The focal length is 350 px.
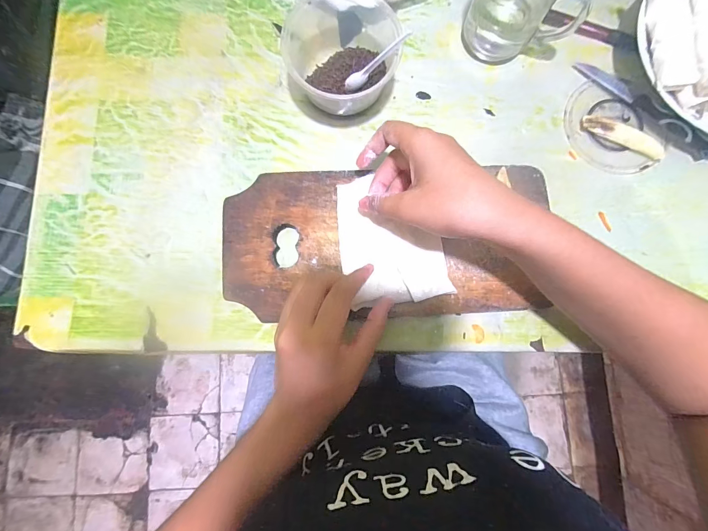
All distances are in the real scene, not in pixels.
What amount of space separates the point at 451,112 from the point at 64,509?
1.399m

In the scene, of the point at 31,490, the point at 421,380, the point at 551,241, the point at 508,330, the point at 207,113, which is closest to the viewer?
the point at 551,241

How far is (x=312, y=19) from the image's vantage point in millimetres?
360

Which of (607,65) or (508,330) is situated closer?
(508,330)

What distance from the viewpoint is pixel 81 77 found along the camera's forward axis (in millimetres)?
353

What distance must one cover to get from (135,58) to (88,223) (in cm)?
17.7

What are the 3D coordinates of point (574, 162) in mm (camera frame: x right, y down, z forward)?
(220, -102, 344)

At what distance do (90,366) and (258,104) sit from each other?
108.0 cm

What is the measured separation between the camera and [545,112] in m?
0.351

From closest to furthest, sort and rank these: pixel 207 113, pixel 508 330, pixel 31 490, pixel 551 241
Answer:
1. pixel 551 241
2. pixel 508 330
3. pixel 207 113
4. pixel 31 490

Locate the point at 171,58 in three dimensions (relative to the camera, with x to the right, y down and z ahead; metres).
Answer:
(-0.189, -0.214, 0.357)

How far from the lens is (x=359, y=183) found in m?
0.322

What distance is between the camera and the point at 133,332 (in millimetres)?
319

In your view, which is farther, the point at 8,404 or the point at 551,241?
the point at 8,404

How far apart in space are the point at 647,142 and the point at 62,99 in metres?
0.585

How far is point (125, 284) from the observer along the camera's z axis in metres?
0.324

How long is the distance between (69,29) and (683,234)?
0.651 meters

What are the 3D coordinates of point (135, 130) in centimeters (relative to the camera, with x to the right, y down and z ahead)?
(-21.9, -13.5, 34.5)

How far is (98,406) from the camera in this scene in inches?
40.44

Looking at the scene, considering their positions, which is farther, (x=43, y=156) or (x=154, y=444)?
(x=154, y=444)

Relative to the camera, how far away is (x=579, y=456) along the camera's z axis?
1003 millimetres

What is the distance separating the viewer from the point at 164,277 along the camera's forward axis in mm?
325

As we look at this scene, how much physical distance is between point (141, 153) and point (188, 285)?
0.142m
